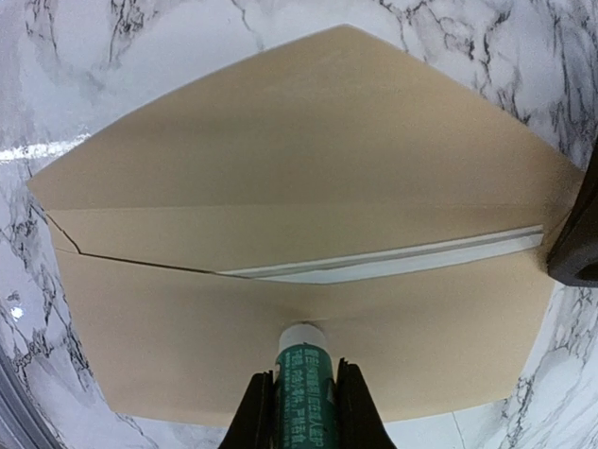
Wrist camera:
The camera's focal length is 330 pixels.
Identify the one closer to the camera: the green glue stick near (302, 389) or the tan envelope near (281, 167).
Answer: The green glue stick is in front.
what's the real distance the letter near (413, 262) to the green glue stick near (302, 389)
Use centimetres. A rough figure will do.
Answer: Best guess: 6 cm.
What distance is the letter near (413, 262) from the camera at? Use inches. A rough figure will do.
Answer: It's 4 in away.
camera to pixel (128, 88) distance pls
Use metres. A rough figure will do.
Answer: About 0.09 m from the camera.
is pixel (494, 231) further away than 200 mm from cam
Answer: No
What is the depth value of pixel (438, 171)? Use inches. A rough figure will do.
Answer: Roughly 4 in from the viewpoint.
